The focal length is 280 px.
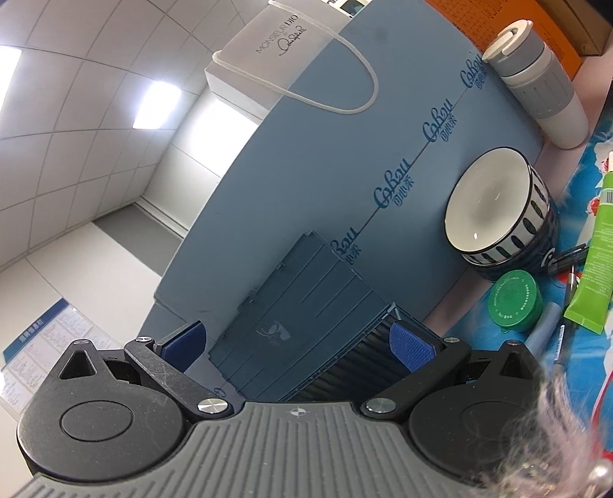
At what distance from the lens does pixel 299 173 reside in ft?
0.866

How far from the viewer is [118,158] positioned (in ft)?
8.797

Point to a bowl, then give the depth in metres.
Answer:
(494,207), 0.202 metres

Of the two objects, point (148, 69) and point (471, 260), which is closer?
point (471, 260)

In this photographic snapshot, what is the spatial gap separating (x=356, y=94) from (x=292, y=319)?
0.228 m

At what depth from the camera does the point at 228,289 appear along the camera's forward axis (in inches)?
11.77

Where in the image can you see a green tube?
(598, 249)

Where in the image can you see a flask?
(536, 77)

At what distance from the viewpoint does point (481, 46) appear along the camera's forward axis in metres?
0.220

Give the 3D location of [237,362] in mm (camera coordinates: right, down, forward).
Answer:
(-68, 124, 310)

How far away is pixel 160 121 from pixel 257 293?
3603 millimetres

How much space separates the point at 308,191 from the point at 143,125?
3.309m

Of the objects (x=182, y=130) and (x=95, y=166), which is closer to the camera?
(x=95, y=166)

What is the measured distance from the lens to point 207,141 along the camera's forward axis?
3656 millimetres

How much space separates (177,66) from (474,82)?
10.589ft

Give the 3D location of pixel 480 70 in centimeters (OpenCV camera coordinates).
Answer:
(21.1, -21.1, 22.5)

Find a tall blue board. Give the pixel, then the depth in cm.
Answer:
[345,153], 25.8 cm

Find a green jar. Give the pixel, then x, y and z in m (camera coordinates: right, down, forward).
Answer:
[517,301], at (0.172, 0.036, 0.171)

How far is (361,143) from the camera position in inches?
10.05

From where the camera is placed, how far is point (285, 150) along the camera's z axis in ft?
0.847

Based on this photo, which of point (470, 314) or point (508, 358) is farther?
point (470, 314)

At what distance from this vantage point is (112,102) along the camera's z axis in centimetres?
191.8

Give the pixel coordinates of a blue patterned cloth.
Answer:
(598, 161)
